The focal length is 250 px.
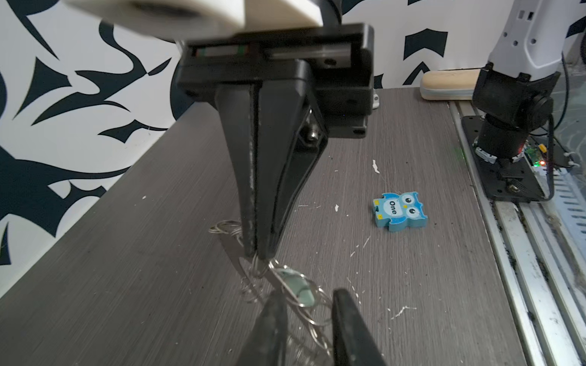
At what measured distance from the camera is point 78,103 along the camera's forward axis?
54.2 centimetres

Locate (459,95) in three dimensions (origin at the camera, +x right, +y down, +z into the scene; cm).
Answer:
(36.3, -17.9, 51.6)

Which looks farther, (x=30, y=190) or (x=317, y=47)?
(x=30, y=190)

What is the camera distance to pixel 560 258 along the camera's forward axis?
0.953 ft

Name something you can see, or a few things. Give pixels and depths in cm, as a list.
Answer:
- blue owl packet [399, 210]: 36.3 cm

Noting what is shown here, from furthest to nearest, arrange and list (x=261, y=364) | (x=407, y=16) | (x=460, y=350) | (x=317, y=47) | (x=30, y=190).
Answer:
(x=407, y=16), (x=30, y=190), (x=460, y=350), (x=317, y=47), (x=261, y=364)

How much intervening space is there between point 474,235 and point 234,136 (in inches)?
14.11

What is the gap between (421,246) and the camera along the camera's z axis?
0.342 m

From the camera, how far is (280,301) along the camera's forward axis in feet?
0.288

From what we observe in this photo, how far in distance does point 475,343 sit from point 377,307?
99mm

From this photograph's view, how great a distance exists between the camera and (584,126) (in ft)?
1.323

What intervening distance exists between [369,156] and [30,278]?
1.990 ft

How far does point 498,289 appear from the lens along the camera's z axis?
0.288 m

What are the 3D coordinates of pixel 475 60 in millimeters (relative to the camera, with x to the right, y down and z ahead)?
(458, -287, 584)

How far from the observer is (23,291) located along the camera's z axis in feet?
1.439

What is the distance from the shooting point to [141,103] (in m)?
0.670

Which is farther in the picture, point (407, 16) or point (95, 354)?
point (407, 16)

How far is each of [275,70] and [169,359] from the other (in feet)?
1.135
